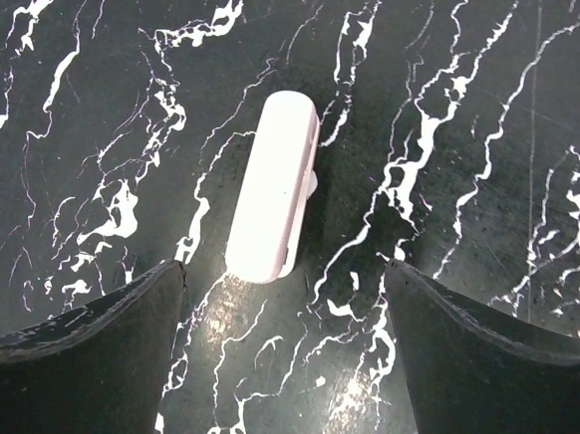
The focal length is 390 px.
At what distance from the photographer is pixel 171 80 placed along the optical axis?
26.4cm

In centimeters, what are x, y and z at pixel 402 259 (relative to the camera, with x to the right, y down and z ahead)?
(6.8, 2.6, 23.6)

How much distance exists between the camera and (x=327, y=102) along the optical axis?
244 mm

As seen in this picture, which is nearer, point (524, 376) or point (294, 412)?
point (524, 376)

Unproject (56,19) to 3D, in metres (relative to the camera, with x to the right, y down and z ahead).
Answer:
(-0.169, -0.143, 0.280)

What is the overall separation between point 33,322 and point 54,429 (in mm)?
267

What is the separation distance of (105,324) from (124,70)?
23.5 cm

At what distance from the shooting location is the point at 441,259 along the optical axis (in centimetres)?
23.2

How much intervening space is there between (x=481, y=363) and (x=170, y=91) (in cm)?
25.0

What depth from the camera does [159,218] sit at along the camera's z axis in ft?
0.871

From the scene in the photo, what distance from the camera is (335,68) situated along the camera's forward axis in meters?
0.243

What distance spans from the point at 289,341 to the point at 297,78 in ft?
0.552

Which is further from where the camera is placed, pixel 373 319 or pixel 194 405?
pixel 194 405

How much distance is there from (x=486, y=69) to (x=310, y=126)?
0.368 feet

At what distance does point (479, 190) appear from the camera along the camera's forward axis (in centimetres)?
22.8

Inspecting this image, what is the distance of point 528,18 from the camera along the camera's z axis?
22.3cm

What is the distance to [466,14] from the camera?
0.752 ft

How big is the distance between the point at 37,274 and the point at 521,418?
0.314 m

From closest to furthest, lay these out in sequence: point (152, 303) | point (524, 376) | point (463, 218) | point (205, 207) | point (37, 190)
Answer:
point (524, 376) → point (152, 303) → point (463, 218) → point (205, 207) → point (37, 190)

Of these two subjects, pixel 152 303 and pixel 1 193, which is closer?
pixel 152 303

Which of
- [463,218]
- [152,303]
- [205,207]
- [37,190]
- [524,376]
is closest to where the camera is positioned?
[524,376]

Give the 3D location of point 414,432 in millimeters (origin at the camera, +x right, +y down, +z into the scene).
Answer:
(76, 132, 235)

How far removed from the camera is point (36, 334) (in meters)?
0.079
